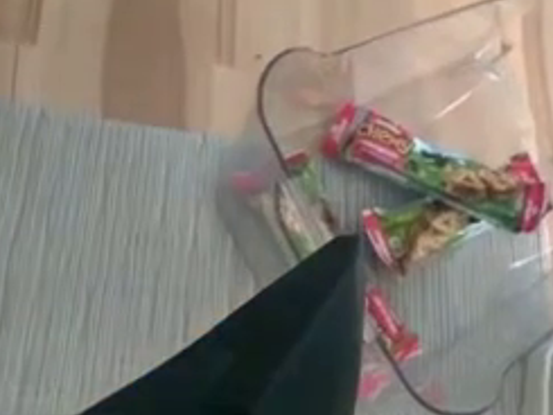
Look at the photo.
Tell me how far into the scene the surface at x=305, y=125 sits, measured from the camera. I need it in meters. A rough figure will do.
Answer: 0.42m
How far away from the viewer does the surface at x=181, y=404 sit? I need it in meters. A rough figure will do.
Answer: 0.07m
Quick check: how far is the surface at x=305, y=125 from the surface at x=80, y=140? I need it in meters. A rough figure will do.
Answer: 0.12m
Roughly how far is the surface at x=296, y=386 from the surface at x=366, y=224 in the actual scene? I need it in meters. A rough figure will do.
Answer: 0.33m
